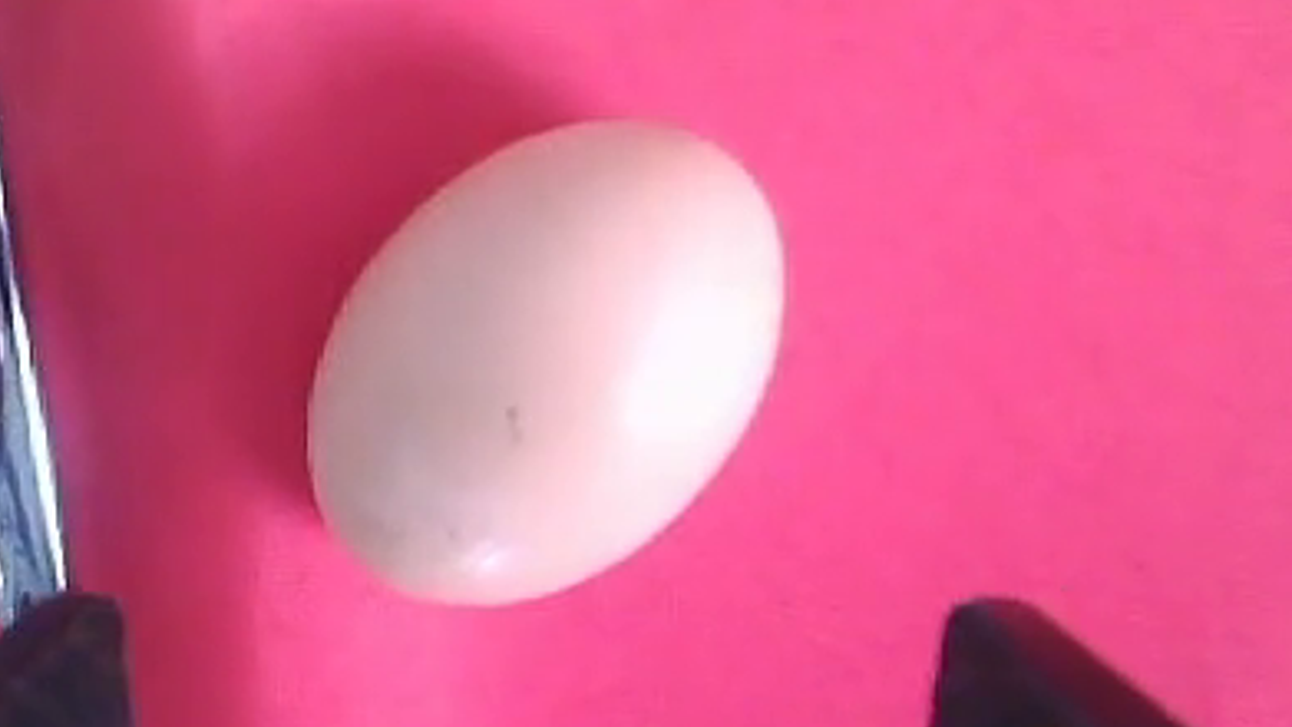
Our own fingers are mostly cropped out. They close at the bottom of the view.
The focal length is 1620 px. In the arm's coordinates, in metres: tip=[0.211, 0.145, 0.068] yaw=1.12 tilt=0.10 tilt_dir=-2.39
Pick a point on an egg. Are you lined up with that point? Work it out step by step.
Egg: at (550, 351)
Where the gripper would land: (573, 481)
Offset right in the picture ~ -0.003 m
Offset up in the picture ~ 0.013 m
Picture right, in the arm's axes = (cos(yaw), sin(yaw)) = (cos(1.12), sin(1.12)) = (0.436, 0.900)
Picture up, in the arm's axes = (-sin(yaw), cos(yaw)) = (-0.900, 0.436)
Move = offset right * picture right + offset up * picture up = -0.003 * (0.436, 0.900) + 0.013 * (-0.900, 0.436) = (-0.013, 0.003) m
New position = tip + move = (0.211, 0.145) + (-0.013, 0.003) = (0.198, 0.148) m
Distance to move = sqrt((-0.013)**2 + 0.003**2) = 0.013 m
Lined up (within 0.02 m)? 0.013 < 0.02, so yes
